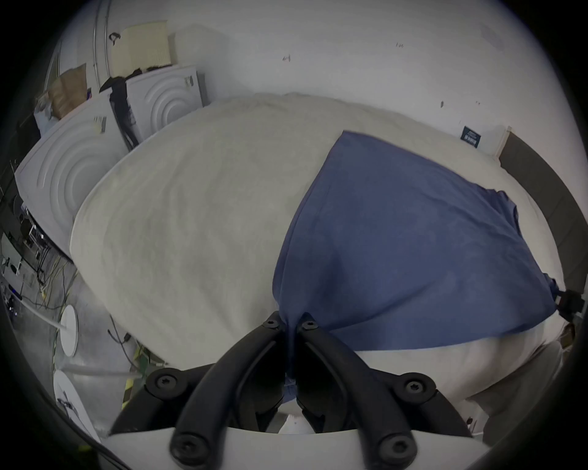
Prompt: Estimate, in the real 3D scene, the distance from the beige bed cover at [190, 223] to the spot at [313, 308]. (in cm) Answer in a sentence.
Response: Measured in 3D, the distance from the beige bed cover at [190, 223] to the spot at [313, 308] is 17.9 cm.

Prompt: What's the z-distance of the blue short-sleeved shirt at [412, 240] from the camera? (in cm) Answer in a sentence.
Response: The z-distance from the camera to the blue short-sleeved shirt at [412, 240] is 18.4 cm.

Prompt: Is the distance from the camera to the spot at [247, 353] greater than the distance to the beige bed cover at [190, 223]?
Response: no

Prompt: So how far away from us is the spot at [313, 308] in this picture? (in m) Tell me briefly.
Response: The depth of the spot at [313, 308] is 0.136 m.

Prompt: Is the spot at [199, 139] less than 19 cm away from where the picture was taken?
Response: no

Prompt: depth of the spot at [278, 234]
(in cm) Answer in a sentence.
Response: Measured from the camera, the spot at [278, 234] is 19.0 cm away.

